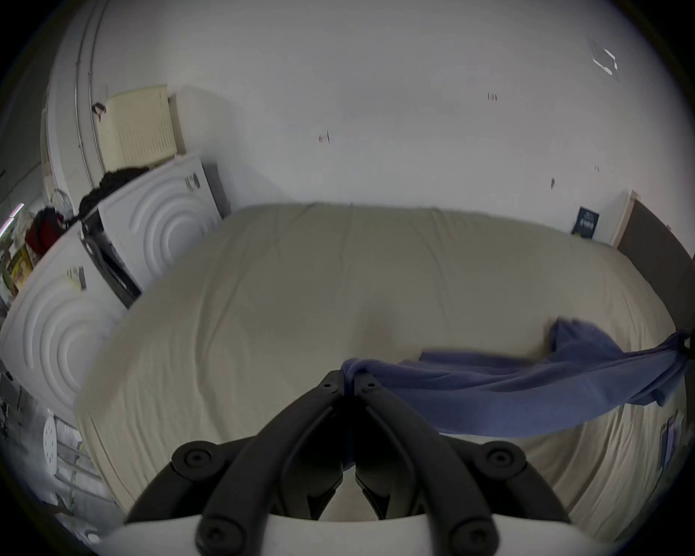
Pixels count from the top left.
Give the range difference of the spot at (303, 248) relative to the spot at (300, 317).
Roughly 0.154 m.
Estimate the distance that separates the spot at (300, 317) and the spot at (267, 214).
Roughly 0.478 m.
What is the direct line distance between the spot at (220, 238) and the spot at (197, 335)?
Roughly 0.367 m.
is the camera less than 0.67 m away from the spot at (197, 335)
Yes.
